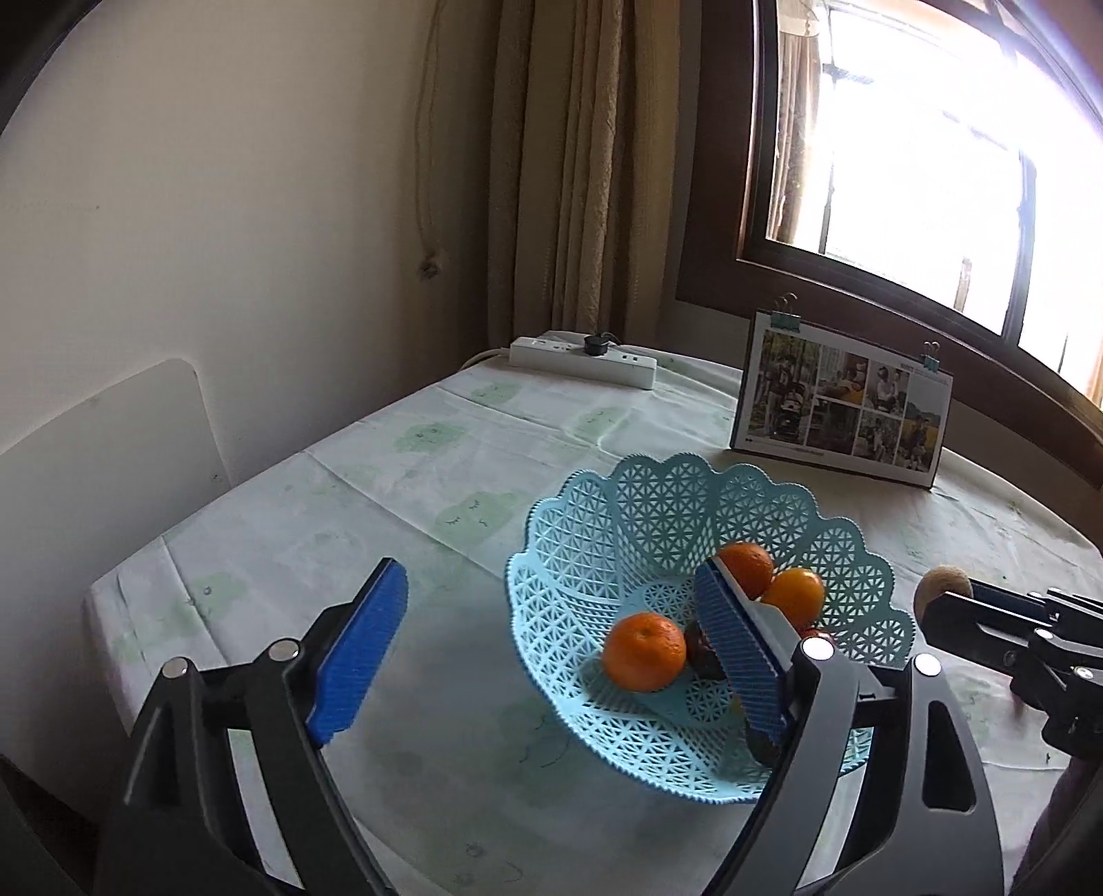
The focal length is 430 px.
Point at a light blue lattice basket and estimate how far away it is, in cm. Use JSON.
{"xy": [618, 546], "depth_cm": 24.9}
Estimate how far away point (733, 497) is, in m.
0.26
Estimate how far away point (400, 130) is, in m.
0.54
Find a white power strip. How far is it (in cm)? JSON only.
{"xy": [626, 368], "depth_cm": 50.6}
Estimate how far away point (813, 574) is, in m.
0.20
